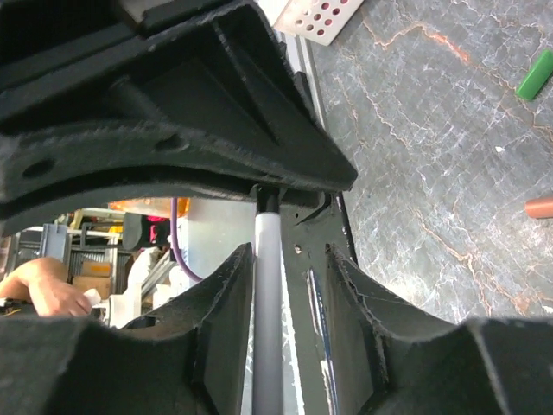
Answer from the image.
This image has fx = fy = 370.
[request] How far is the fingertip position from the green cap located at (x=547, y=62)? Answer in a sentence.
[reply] It measures 216 mm.
